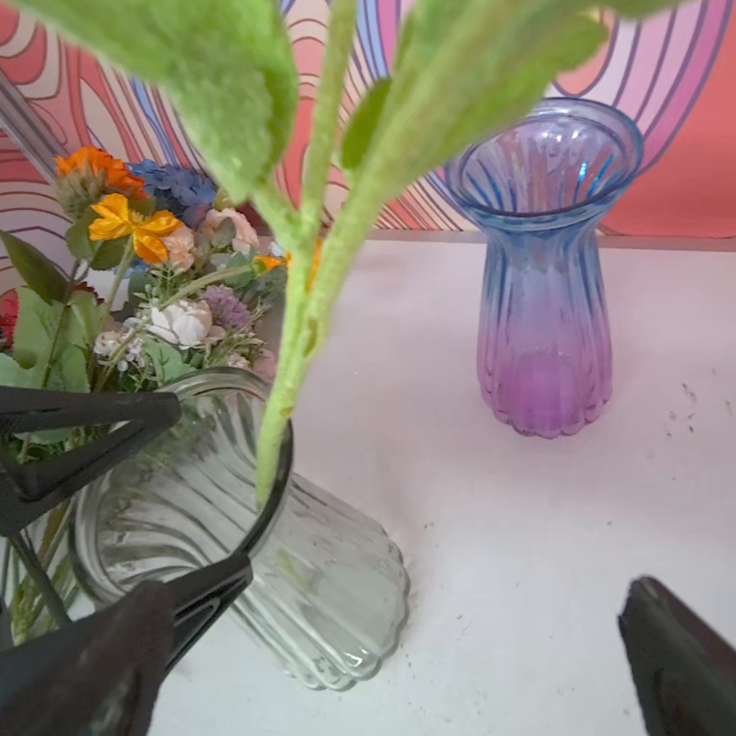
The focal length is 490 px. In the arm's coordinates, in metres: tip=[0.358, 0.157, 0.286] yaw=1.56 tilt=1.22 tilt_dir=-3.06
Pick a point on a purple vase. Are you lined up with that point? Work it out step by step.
Purple vase: at (536, 182)
Going straight down, the gripper lands at: (500, 735)
Gap right in the image ≈ 0.072 m
Gap up in the image ≈ 0.234 m
Image right, in the arm's axes = (cos(yaw), sin(yaw)) = (cos(1.56), sin(1.56)) = (0.011, 1.000)
Image up, in the arm's axes = (-sin(yaw), cos(yaw)) = (-1.000, 0.011)
Move = gap right × image right + gap up × image up = 0.072 × (0.011, 1.000) + 0.234 × (-1.000, 0.011) = (-0.233, 0.075) m
New position = tip + move = (0.358, 0.157) + (-0.233, 0.075) = (0.125, 0.232) m
Length of the move = √((-0.233)² + 0.075²) = 0.245 m
Lined up (within 0.02 m)? 0.245 ≥ 0.02, so no
